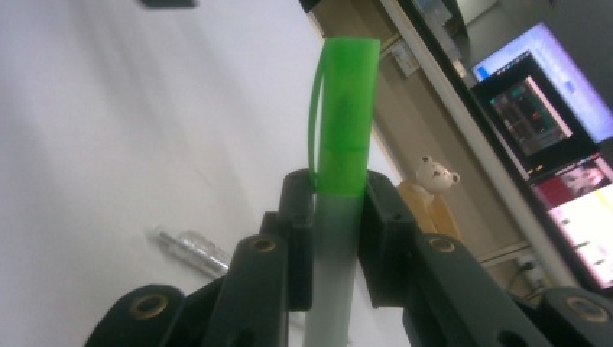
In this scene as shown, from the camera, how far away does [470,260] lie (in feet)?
0.208

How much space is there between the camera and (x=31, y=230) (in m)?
0.120

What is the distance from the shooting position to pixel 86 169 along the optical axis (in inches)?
5.75

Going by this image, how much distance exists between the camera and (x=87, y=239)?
0.133 m

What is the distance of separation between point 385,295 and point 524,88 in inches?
71.89

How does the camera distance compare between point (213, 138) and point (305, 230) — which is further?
point (213, 138)

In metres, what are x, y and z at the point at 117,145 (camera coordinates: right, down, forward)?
(-0.099, -0.015, 0.164)

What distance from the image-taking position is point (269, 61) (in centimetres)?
34.7

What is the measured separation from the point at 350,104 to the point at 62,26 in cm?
18.5

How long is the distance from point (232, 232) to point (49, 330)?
9.7 cm

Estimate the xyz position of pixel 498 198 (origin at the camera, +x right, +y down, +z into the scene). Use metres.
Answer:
(0.922, 0.122, 1.500)

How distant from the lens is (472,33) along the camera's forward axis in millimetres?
3334

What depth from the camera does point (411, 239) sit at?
0.074m

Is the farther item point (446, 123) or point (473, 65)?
point (473, 65)

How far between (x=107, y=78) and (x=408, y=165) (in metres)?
1.696

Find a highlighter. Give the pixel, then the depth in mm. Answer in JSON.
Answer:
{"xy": [346, 109], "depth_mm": 80}

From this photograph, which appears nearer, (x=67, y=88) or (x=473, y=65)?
(x=67, y=88)

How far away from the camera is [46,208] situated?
127 millimetres
